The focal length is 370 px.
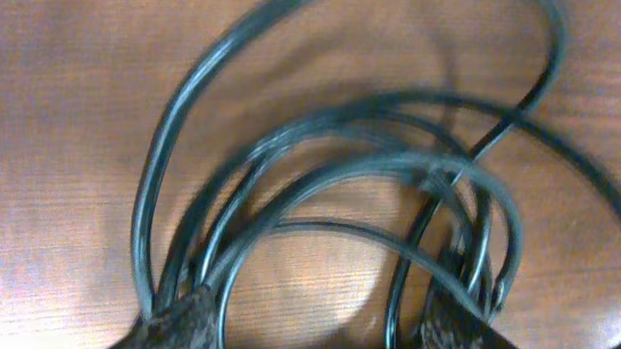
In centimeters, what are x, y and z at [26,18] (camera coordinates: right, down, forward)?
(-10.6, -5.8, 14.3)

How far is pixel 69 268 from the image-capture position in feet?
0.478

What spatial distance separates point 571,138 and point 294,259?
0.496ft

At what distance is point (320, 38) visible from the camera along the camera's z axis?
16.0cm

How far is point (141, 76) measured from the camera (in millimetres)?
149

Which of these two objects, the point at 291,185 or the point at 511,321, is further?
the point at 511,321

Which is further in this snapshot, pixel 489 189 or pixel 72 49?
pixel 489 189

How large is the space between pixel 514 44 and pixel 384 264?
0.123 meters

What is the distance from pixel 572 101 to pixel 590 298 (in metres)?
0.102

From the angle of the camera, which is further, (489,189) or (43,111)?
(489,189)

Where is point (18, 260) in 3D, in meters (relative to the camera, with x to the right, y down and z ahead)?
(-0.109, 0.033, 0.143)

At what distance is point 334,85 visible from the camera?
16.1 centimetres

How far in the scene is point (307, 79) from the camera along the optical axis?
0.159 m

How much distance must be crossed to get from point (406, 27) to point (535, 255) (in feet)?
0.417

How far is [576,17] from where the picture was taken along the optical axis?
18.0 centimetres

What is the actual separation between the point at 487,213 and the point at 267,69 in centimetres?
11.6

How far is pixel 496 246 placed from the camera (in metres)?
0.174

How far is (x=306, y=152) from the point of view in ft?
0.522

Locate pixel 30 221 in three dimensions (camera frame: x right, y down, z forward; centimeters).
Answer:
(-10.6, 1.8, 14.4)

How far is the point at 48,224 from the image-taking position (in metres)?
0.145

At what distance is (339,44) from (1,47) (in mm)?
129
